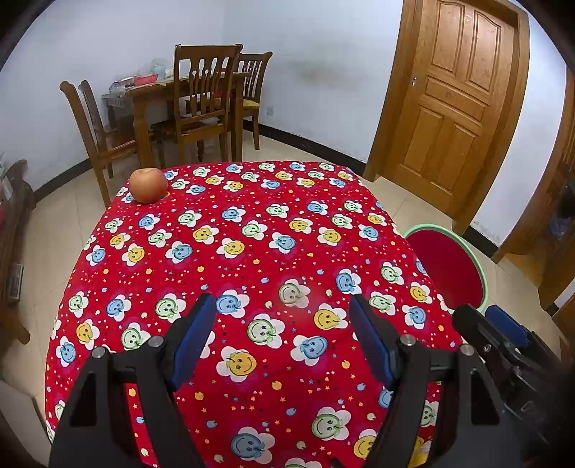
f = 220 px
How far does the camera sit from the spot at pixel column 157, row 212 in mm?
334

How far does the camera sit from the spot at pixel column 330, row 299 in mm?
249

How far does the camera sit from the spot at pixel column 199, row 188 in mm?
395

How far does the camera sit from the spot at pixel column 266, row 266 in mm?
276

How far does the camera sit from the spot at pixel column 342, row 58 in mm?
1270

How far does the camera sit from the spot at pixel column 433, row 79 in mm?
1049

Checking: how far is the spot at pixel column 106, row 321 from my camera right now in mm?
184

